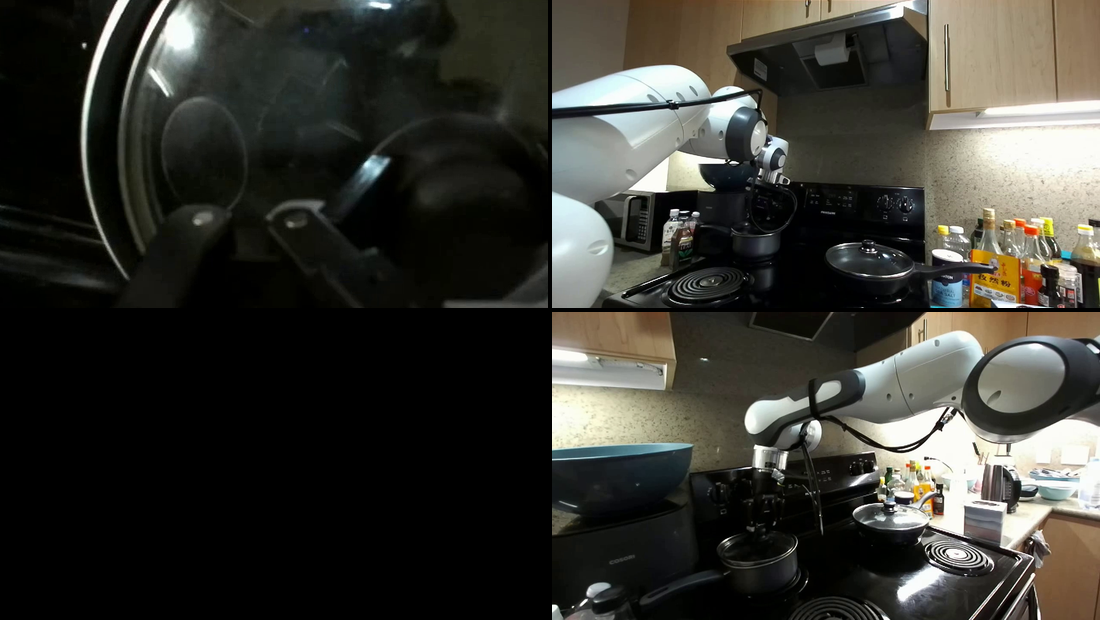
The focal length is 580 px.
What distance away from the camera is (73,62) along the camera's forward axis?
26.2cm

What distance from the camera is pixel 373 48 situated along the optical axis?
0.178 metres

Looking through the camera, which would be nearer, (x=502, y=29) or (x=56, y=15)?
(x=502, y=29)

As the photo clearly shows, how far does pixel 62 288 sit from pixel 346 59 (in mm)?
188

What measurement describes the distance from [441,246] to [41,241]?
8.23 inches

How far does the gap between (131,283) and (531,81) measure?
143 mm

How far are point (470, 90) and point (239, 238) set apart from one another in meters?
0.099

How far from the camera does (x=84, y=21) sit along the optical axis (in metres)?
0.254

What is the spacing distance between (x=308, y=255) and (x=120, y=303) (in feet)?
0.106

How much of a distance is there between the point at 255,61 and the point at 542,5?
94mm

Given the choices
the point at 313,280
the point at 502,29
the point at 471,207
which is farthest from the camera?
the point at 502,29

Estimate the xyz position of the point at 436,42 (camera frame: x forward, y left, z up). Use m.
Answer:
(0.178, -0.051, 0.036)

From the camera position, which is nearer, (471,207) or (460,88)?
(471,207)

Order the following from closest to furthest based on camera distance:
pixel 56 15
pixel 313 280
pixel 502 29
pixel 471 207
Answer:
pixel 313 280
pixel 471 207
pixel 502 29
pixel 56 15

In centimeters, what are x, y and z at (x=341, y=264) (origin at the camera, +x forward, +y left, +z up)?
(9.9, -1.2, -1.9)

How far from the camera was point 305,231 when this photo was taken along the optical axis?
119mm

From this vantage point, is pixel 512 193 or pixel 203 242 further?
pixel 512 193

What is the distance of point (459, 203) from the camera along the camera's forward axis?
0.149m

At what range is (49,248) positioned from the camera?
0.964ft

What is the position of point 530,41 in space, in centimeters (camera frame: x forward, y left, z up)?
(17.9, -8.4, 3.7)

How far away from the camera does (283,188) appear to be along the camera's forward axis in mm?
196

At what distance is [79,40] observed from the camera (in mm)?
258

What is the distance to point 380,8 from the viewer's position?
17.4cm
